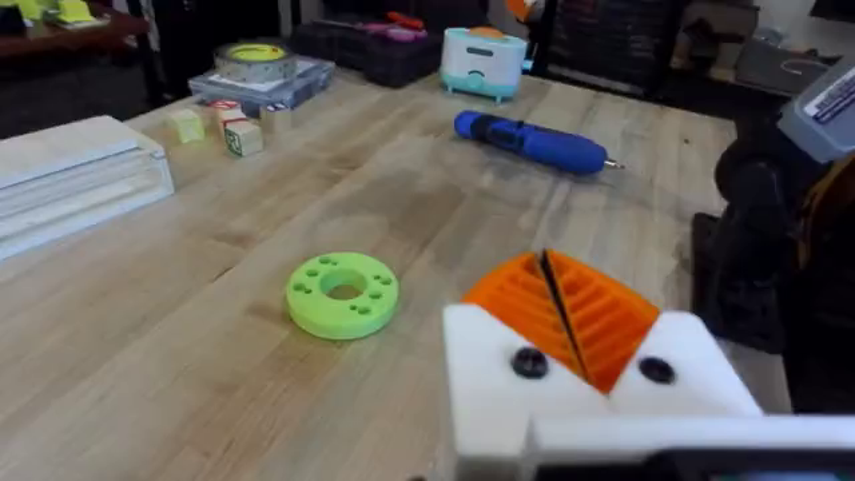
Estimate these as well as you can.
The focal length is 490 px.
Q: Can you estimate how wide the screwdriver actually is? Measure in cm. A rough figure will do. Answer in a sentence.
A: That'd be about 4 centimetres.
Q: Figure out the length of the screwdriver. Measure in cm. A rough figure will do. Tell me briefly.
A: Maybe 23 centimetres.
Q: What's the spatial distance between the screwdriver @ (563, 151) and the tape roll @ (257, 62)? Measure in cm. A rough figure will do. Tell me briefly.
A: ~44 centimetres
